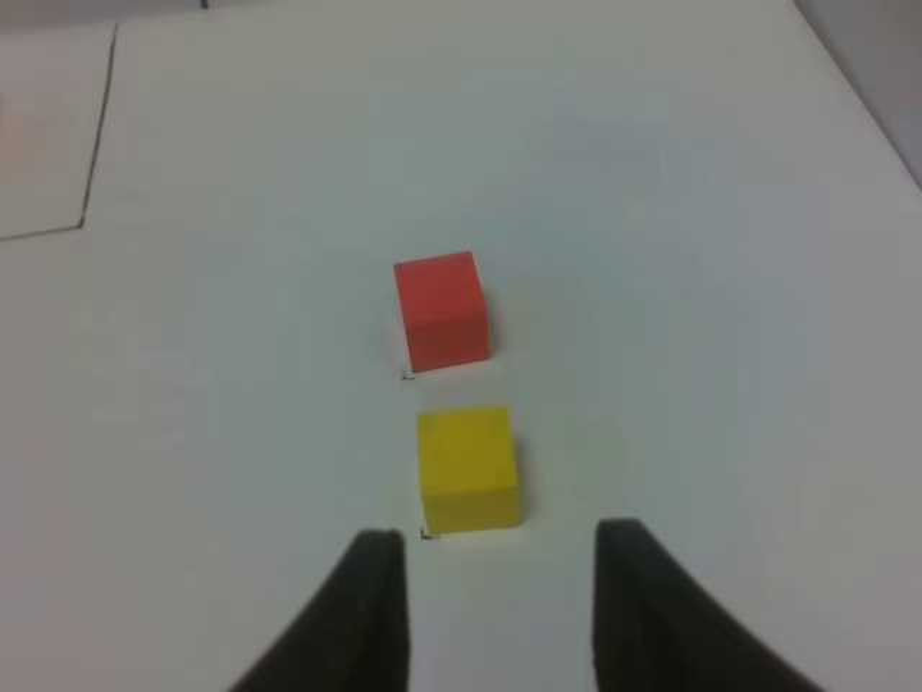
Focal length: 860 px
Operator: how far is the loose red block located at [442, 309] away from the gripper tips
No need to be exact. Answer in a sentence.
Robot: I'd put it at 30 cm.
Operator: Please say distance from gripper finger tip until the loose yellow block located at [468, 467]. No need to be exact. Tell me briefly.
Robot: roughly 24 cm
